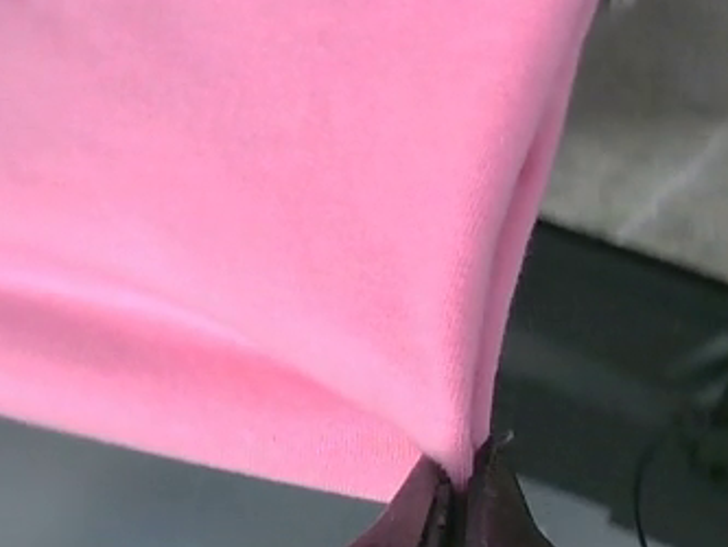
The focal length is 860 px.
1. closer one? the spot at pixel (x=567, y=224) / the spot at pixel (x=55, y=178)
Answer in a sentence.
Between the spot at pixel (x=567, y=224) and the spot at pixel (x=55, y=178), the lens is nearest to the spot at pixel (x=55, y=178).
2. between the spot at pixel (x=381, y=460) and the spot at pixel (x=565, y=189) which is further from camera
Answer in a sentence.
Of the spot at pixel (x=381, y=460) and the spot at pixel (x=565, y=189), the more remote from the camera is the spot at pixel (x=565, y=189).
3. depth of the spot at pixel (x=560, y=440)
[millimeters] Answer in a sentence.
Measured from the camera, the spot at pixel (x=560, y=440) is 318 millimetres away.
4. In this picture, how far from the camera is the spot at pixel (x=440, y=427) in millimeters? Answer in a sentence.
The spot at pixel (x=440, y=427) appears at a camera distance of 143 millimetres.
